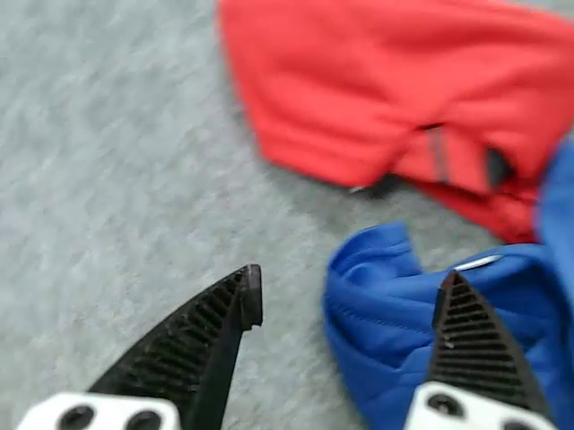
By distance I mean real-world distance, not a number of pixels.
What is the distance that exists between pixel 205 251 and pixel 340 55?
0.379ft

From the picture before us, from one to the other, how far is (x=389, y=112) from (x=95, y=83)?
0.518ft

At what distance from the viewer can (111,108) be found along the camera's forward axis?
0.729ft

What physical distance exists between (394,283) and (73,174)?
0.173 meters

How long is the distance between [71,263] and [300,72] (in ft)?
0.493

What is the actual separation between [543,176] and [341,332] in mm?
117

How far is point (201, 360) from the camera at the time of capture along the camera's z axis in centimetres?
9.1

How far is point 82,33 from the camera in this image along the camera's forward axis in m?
0.231

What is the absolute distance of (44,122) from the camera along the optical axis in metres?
0.221

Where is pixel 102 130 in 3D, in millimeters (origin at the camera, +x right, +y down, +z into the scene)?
(-93, -43, 220)

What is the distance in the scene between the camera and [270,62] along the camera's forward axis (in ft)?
0.663

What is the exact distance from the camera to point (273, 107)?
0.206m

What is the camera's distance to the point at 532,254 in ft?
0.570

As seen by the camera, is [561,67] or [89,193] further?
[89,193]

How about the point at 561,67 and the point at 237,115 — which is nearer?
the point at 561,67

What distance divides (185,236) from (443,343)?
0.479ft

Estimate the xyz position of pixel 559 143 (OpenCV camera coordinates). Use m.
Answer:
(0.127, -0.030, 0.182)

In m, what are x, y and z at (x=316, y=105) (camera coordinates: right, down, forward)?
(0.020, -0.052, 0.199)

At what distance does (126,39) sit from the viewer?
0.229 meters

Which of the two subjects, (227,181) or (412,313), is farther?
(227,181)

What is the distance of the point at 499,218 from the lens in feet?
0.668
